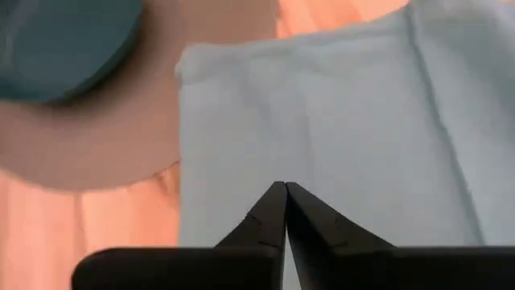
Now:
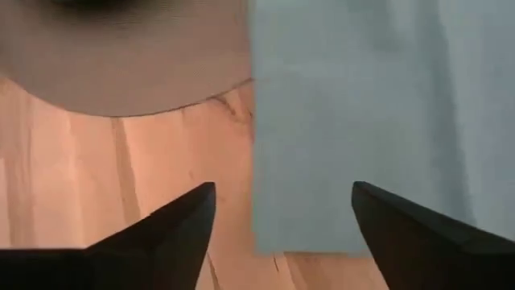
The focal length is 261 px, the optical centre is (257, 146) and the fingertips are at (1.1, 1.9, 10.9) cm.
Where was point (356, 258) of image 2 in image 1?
out of view
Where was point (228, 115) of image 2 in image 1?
[162, 191]
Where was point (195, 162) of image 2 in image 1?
[135, 226]
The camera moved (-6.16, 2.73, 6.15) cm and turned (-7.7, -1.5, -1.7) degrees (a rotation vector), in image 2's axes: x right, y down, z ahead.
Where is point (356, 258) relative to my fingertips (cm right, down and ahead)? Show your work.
Same point in image 1: out of view, so can't triangulate
Depth by eye ~ 15.1 cm
Right of the camera = (x - centre x) * depth / focal length = (356 - 257) * 15.1 / 261 = 5.7 cm
Down from the camera = (y - centre y) * depth / focal length = (258 - 146) * 15.1 / 261 = 6.5 cm
Offset = (right, down, depth) - fingertips = (5.7, 6.5, 15.1) - (1.1, 1.9, 10.9) = (4.6, 4.6, 4.2) cm
Between the fingers? no
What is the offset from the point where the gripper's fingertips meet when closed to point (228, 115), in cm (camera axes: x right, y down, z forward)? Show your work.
Same point in image 1: (162, 191)
Lens distortion: small
Corrected for the turn = (162, 191) rotated by (7.7, 1.5, 1.7) degrees = (170, 153)
Shift in x = 170 - 228 = -58 px
Pixels from centre = 170 - 257 = -87 px
Depth = (focal length * move right - pixels from centre * move ahead) / shift = (261 * (-6.16) - (-87) * 6.15) / (-58) = (-1607.76 - (-535.05)) / (-58) = -1072.71 / (-58) = 18.5 cm
Right of the camera = (x - centre x) * depth / focal length = (228 - 257) * 18.5 / 261 = -2.1 cm
Down from the camera = (y - centre y) * depth / focal length = (115 - 146) * 18.5 / 261 = -2.2 cm
Offset = (right, down, depth) - fingertips = (-2.1, -2.2, 18.5) - (1.1, 1.9, 10.9) = (-3.2, -4.1, 7.6) cm
Between the fingers? no
